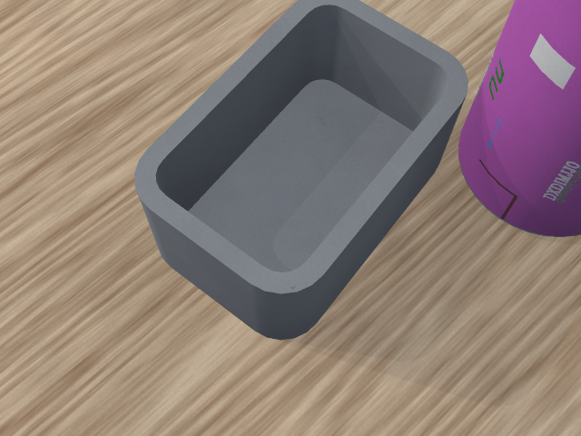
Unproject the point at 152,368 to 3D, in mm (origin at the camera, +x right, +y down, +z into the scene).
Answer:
(-46, 50, 242)

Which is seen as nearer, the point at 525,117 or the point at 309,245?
the point at 525,117

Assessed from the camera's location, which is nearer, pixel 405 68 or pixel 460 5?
pixel 405 68

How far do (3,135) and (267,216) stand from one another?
109 millimetres

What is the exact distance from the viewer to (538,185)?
0.770 ft

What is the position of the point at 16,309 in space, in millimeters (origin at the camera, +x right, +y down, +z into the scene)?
(-95, 32, 250)

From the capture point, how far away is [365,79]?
27.5 cm

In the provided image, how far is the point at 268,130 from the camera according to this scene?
0.280 m

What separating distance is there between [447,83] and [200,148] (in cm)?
8.5

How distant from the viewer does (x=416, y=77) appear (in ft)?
0.836

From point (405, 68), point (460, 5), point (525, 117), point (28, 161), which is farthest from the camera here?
point (460, 5)

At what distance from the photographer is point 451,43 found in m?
0.304

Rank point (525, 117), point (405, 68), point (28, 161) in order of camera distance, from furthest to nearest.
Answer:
point (28, 161) → point (405, 68) → point (525, 117)

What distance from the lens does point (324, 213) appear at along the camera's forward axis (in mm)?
264

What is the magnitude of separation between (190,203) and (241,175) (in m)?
0.023

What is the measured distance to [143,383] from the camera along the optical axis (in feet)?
0.785

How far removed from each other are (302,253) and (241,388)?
2.03 inches

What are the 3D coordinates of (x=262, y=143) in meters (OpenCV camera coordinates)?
(-0.011, -0.028, 0.277)

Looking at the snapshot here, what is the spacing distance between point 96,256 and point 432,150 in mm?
124

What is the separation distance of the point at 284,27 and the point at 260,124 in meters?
0.041

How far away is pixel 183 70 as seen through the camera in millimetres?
296

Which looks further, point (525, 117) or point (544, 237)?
point (544, 237)

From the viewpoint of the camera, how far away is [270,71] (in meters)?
0.253
